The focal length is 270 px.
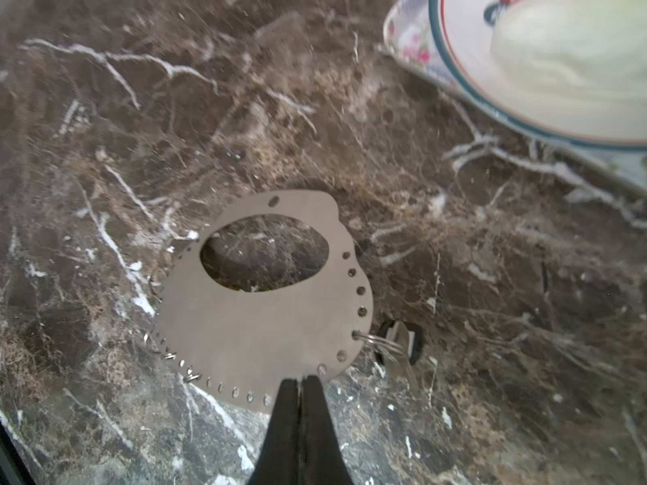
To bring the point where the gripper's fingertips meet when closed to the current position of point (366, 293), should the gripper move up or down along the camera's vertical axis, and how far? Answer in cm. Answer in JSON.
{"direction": "up", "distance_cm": 2.2}

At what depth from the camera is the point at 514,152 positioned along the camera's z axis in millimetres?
180

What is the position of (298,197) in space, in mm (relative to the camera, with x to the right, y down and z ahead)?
(-19, -31, 199)

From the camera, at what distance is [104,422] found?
199mm

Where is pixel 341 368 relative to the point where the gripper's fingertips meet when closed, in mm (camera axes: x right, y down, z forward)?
(17, 15, 58)

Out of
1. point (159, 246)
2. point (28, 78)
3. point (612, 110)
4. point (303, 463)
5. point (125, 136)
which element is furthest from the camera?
point (28, 78)

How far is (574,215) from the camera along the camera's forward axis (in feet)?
0.553

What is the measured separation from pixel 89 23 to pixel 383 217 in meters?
0.387

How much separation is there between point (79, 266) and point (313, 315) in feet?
0.737

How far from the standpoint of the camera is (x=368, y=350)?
175 millimetres

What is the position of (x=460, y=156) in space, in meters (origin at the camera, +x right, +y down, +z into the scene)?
(0.088, -0.052, 0.186)

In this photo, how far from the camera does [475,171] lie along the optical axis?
182 mm

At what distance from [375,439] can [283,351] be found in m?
0.073

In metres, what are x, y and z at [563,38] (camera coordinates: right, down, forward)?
(0.115, -0.092, 0.140)

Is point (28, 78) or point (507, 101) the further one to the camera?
point (28, 78)

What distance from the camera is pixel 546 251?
16.8cm

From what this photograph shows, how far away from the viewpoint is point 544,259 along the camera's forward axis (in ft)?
0.549

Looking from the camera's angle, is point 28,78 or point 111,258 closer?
point 111,258

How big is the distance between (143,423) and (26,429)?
12.3 cm

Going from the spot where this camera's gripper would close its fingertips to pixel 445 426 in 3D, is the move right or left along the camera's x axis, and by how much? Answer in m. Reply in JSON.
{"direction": "right", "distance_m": 0.076}

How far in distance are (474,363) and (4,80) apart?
0.556 meters

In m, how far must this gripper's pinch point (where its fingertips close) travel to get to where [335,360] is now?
0.063

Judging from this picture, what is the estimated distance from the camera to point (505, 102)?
0.164 meters

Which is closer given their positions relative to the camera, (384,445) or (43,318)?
(384,445)

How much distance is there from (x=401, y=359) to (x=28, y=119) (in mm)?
440

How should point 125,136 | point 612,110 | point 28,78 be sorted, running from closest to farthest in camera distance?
point 612,110 < point 125,136 < point 28,78

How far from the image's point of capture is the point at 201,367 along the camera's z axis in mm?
179
